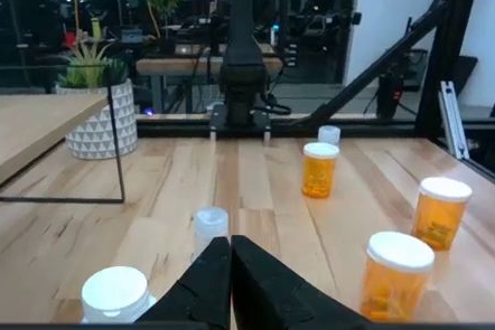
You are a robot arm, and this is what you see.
Q: If a robot mixed up left and right and fetched what it thought was the right one of the white bottle seen at x=212, y=217 and the white cap seen at x=399, y=252 in this image, which would it bring, the white bottle seen at x=212, y=217 or the white cap seen at x=399, y=252?
A: The white bottle
Q: Reading the image from right to left, which do you come to first, the white bottle seen at x=212, y=217 or the white cap seen at x=399, y=252?
A: The white cap
